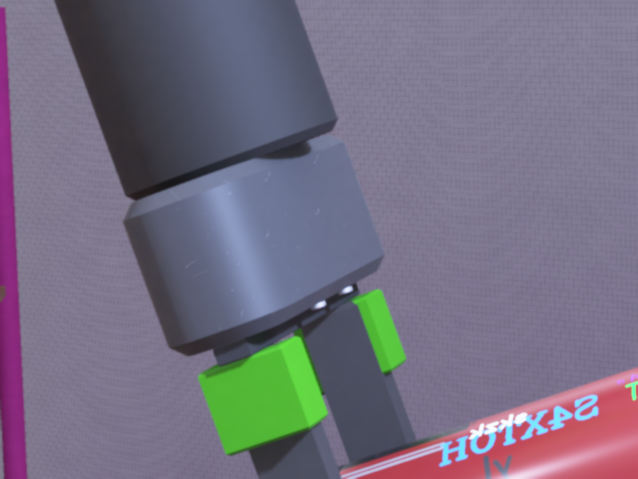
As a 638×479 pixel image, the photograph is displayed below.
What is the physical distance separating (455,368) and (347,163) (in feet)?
12.600

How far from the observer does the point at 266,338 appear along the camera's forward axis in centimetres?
87.6

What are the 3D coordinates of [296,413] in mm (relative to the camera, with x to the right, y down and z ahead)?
(-7, 52, 859)

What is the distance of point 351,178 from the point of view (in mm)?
966

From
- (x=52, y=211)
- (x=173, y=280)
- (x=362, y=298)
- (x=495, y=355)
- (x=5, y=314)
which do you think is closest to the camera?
(x=173, y=280)

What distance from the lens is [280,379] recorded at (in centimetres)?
85.9

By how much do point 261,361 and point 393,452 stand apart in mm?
74

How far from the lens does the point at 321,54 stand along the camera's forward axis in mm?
4934

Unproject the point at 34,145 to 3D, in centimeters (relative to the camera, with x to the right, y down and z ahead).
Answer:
(-54.5, -18.0, 549.6)

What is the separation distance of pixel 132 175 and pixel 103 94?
0.027 meters

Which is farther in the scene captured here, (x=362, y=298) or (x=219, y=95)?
(x=362, y=298)

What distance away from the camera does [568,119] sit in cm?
456.6

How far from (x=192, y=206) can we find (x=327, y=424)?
418.5 centimetres

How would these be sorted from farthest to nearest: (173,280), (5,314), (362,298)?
(5,314) → (362,298) → (173,280)

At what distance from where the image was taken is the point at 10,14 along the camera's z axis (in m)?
5.505

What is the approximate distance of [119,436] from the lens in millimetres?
5414

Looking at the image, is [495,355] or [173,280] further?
[495,355]

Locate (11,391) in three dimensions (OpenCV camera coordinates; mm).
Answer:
(-260, 129, 2431)

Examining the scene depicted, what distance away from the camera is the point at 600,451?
2.850ft

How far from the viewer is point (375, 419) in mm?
961

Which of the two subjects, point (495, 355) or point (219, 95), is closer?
point (219, 95)

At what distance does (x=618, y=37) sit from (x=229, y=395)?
12.026 ft

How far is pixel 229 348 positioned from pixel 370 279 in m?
4.053
